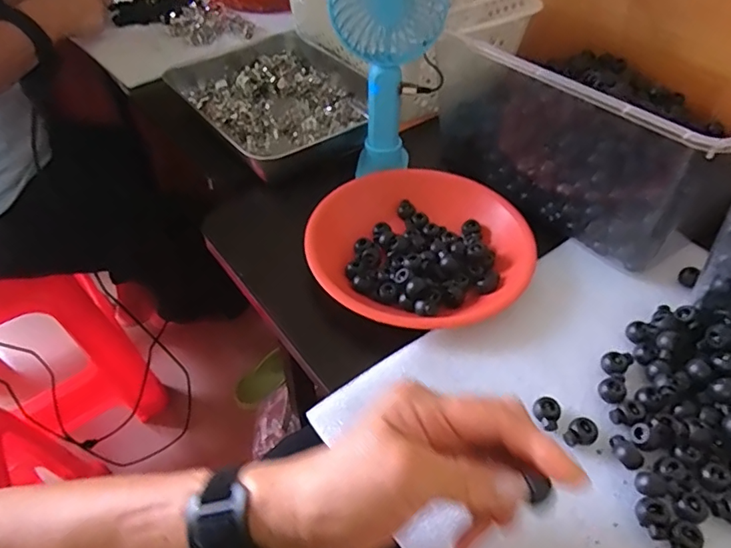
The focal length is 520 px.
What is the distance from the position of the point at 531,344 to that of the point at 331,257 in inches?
7.12

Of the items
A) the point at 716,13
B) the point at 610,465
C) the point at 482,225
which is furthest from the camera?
the point at 716,13

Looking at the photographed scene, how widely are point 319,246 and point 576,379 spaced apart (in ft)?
0.760

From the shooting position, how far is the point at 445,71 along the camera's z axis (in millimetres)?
626

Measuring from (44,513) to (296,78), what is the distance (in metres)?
0.565

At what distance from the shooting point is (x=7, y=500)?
30.9 centimetres

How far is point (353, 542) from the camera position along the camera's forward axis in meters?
0.261

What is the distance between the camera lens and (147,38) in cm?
77.6

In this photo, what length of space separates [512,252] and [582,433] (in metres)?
0.174

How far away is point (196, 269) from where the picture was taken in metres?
0.930

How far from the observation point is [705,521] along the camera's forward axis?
1.029ft

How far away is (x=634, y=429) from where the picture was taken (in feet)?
1.136

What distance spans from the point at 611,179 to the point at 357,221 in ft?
0.756

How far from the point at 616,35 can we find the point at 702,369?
468 mm

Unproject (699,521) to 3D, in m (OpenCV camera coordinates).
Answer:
(0.195, 0.145, 0.309)

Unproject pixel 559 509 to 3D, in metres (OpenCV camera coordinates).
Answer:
(0.118, 0.143, 0.318)

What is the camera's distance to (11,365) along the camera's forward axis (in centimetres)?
124.3

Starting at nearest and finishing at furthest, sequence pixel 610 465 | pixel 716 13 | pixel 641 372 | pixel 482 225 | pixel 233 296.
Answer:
pixel 610 465 → pixel 641 372 → pixel 482 225 → pixel 716 13 → pixel 233 296

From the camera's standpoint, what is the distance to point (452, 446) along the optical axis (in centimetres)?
26.1

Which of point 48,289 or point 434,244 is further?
point 48,289

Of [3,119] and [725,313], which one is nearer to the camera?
[725,313]

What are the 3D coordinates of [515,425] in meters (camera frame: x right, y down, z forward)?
(0.074, 0.075, 0.258)

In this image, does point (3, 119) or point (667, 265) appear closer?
point (667, 265)
